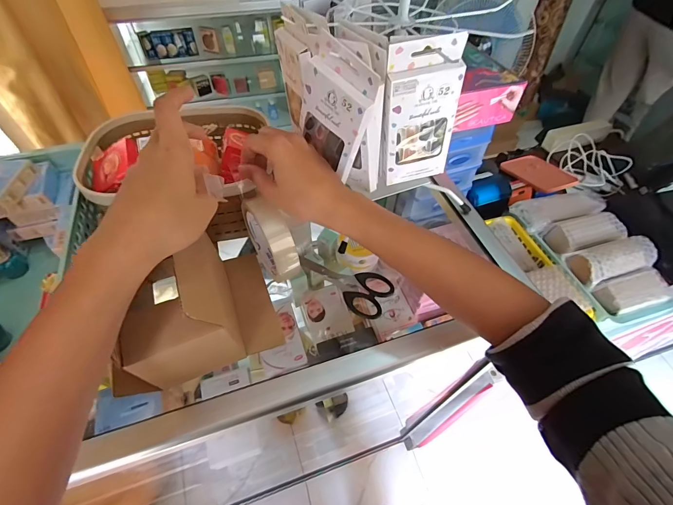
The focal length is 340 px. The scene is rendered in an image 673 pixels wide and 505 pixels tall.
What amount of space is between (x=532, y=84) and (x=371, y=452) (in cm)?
224.5

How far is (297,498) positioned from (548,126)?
245.2 centimetres

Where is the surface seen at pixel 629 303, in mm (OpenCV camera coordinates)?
(477, 84, 548)

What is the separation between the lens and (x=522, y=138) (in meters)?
2.142

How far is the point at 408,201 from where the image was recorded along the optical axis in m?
0.725

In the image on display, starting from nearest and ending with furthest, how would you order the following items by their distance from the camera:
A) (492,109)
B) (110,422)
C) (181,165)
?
(181,165) < (110,422) < (492,109)

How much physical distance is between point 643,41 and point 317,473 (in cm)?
240.7

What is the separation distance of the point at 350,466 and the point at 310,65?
1265 mm

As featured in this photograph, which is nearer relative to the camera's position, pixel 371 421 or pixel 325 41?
pixel 325 41

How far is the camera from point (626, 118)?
2002 millimetres

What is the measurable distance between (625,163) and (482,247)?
0.727 metres

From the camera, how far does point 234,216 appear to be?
403 mm

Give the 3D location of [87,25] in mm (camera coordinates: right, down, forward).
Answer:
(-793, -723, 1072)

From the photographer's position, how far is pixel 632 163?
33.35 inches

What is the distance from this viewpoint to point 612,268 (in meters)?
0.565

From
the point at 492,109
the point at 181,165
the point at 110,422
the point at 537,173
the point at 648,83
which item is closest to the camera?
the point at 181,165

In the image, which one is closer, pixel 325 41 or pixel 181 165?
pixel 181 165

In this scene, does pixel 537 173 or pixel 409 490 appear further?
pixel 409 490

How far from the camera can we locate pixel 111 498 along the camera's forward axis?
94.6 cm

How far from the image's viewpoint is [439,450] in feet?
3.628

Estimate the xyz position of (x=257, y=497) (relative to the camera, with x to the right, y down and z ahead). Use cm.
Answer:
(-26.3, 81.2, 111.5)

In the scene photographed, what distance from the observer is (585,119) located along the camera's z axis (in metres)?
2.077

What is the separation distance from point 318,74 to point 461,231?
0.303 metres
